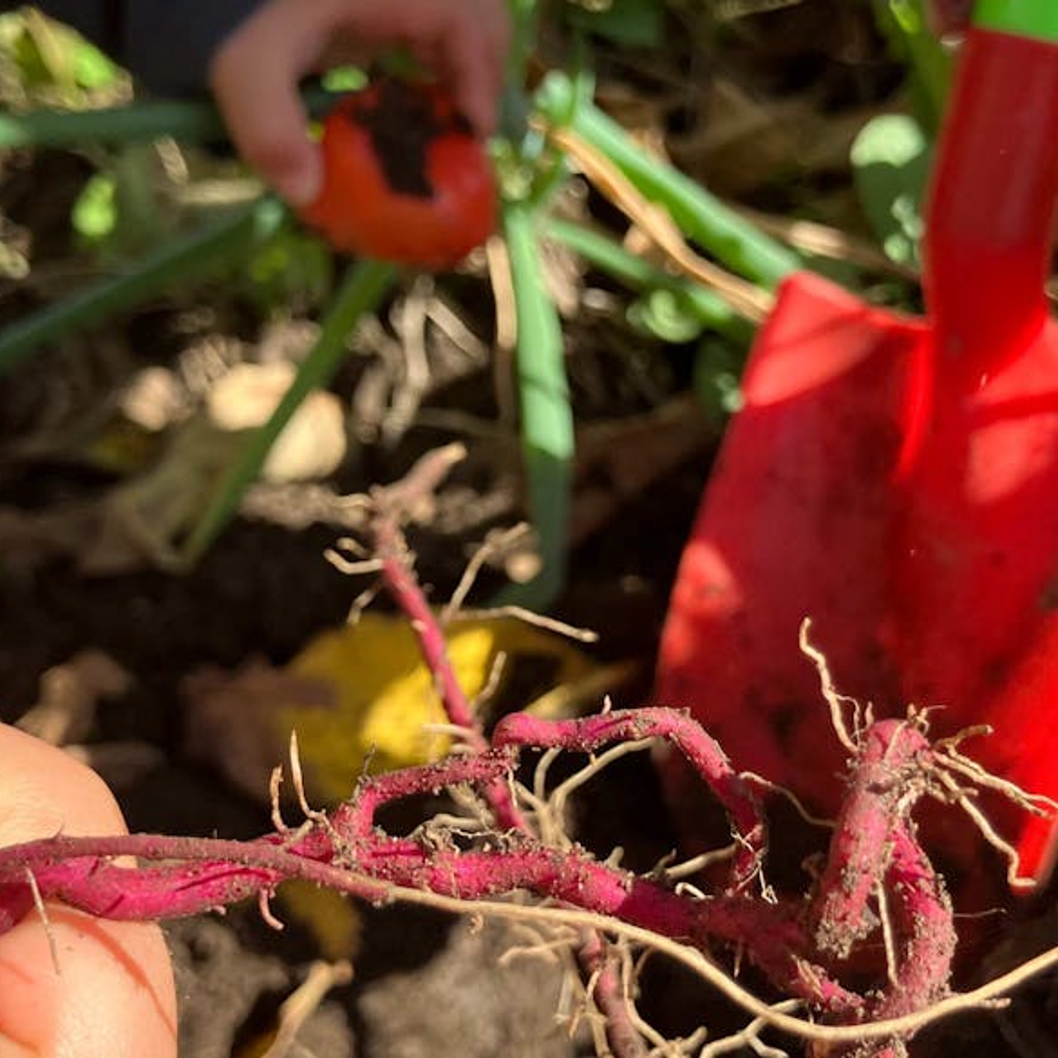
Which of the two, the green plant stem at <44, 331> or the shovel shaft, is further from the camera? the green plant stem
